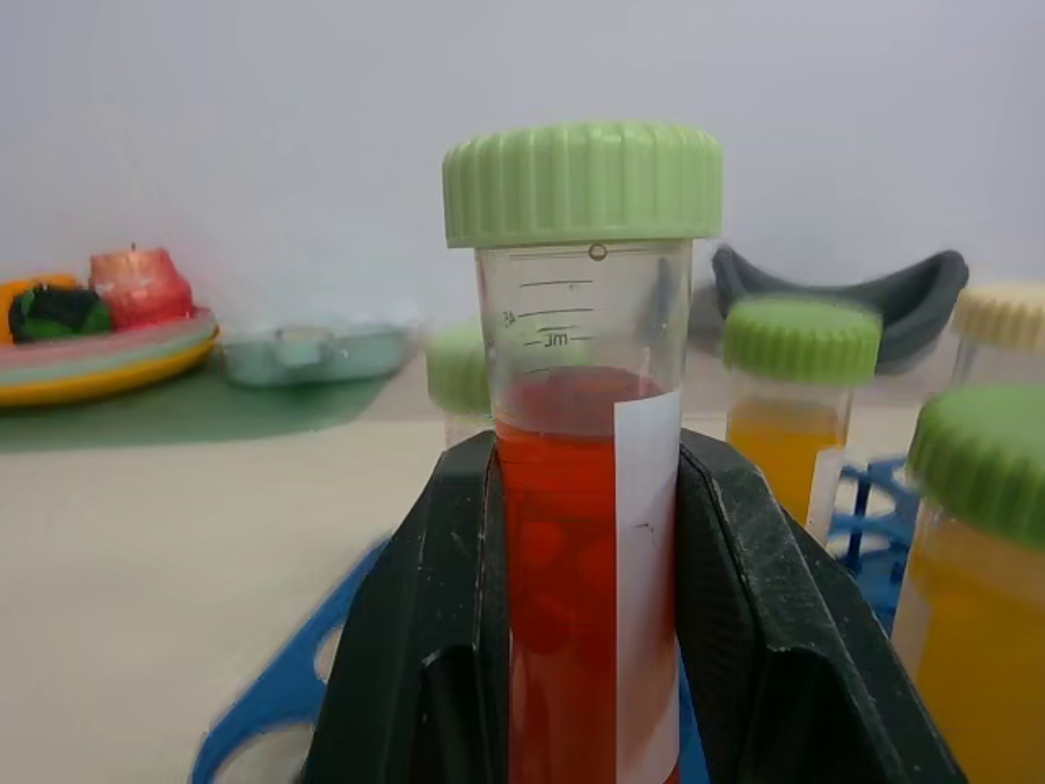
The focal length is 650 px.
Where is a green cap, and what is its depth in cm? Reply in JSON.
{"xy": [578, 180], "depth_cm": 7.0}
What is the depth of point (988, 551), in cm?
9.4
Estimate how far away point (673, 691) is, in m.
0.090
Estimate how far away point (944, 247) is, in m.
0.612
